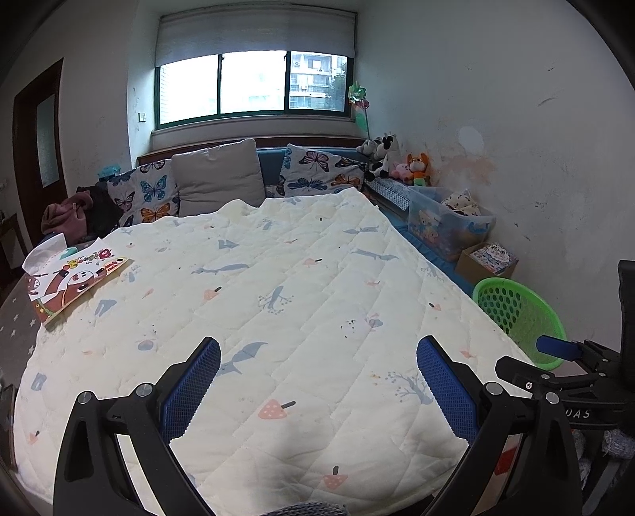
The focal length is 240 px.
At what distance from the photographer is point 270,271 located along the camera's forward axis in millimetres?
400

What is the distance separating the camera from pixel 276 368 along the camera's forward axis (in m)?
0.251

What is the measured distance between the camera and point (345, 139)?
1.957m

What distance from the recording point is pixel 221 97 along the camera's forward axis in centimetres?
183.3

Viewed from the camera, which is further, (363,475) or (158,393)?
(363,475)

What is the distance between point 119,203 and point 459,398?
189.9 cm

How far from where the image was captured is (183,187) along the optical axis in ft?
4.585

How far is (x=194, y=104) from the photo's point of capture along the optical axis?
5.855 feet

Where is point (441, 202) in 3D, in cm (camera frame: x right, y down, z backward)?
(63.2, -34.5, -109.0)

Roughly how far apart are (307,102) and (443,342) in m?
2.595

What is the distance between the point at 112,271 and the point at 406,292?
1.839 ft

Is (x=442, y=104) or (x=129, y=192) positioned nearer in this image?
(x=442, y=104)

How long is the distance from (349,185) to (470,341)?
1.475m

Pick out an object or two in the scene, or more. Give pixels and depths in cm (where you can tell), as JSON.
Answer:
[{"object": "pillows", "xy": [218, 178], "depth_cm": 141.3}, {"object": "window", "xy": [254, 85]}, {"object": "picture book", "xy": [75, 282]}]

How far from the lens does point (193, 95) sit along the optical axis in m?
1.724

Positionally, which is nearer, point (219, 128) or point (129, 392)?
point (129, 392)

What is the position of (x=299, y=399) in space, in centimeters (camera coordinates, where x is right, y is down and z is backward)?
(-1.7, 12.9, -22.0)

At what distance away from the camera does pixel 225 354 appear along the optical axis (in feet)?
0.853
